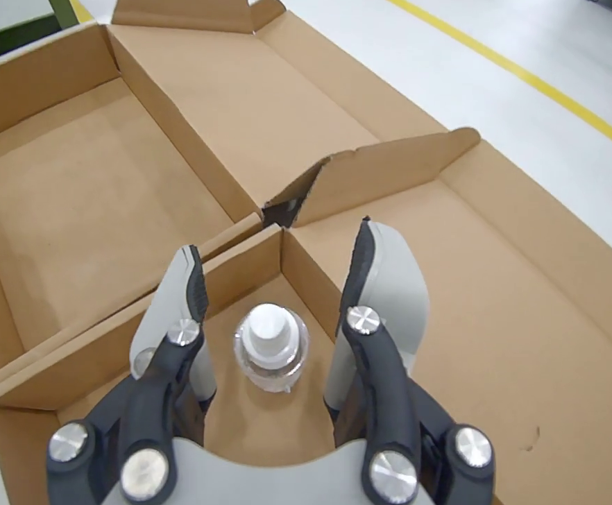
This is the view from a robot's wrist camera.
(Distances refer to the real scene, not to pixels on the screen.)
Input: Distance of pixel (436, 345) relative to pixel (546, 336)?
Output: 4.2 inches
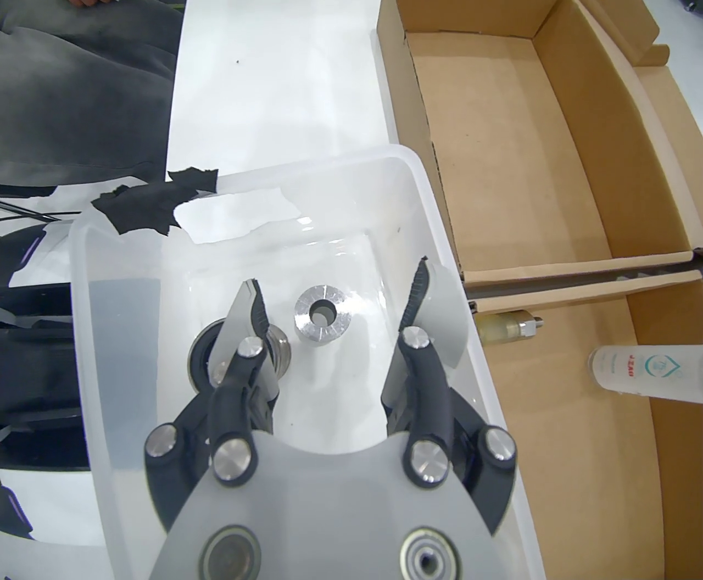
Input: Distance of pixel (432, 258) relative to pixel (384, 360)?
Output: 4.3 inches
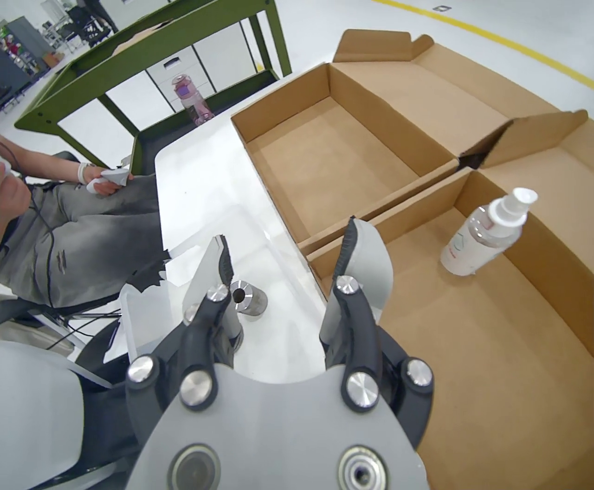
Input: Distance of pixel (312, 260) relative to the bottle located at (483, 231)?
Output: 6.1 inches
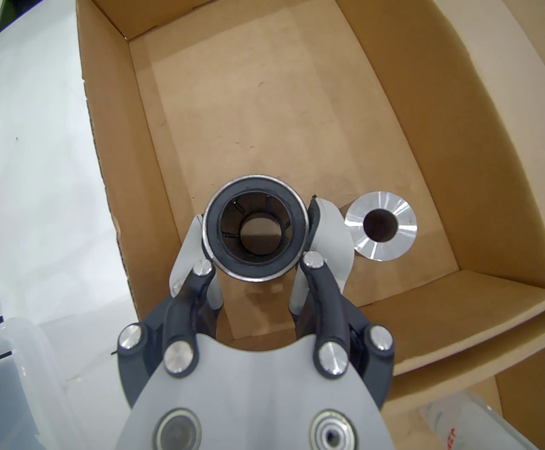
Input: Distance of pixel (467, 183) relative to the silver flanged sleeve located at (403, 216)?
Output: 2.3 inches
